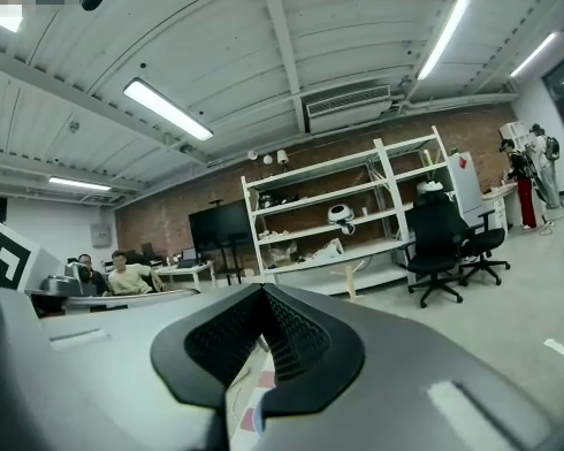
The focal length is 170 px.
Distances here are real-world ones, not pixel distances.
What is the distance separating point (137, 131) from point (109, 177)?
2.04 m

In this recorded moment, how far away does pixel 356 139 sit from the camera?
8.737 ft

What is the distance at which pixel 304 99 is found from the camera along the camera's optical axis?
204.7cm

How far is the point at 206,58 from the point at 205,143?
1.69 meters

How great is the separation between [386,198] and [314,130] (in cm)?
161.0

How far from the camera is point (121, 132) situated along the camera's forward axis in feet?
5.23

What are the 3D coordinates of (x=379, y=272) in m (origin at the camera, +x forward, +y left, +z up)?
(2.384, -1.406, -0.699)

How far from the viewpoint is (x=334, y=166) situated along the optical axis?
2358mm

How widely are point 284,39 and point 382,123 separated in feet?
7.82

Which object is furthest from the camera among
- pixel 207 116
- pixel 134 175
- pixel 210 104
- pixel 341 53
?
pixel 134 175

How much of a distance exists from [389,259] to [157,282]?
143.75 inches

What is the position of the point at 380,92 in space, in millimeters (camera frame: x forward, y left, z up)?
(1876, -1455, 1816)

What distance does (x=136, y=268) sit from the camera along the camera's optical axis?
80.52 inches

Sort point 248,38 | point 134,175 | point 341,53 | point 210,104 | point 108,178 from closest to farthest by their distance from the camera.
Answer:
1. point 248,38
2. point 341,53
3. point 210,104
4. point 108,178
5. point 134,175

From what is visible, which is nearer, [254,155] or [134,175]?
[254,155]

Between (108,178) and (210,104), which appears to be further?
(108,178)

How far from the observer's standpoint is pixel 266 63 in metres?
1.35

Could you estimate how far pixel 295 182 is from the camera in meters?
2.86

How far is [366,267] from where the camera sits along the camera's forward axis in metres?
2.70

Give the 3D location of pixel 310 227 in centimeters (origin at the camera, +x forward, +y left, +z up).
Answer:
(289.3, -46.9, -3.3)

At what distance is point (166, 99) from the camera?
3.644ft

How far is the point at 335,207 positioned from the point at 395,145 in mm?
1200
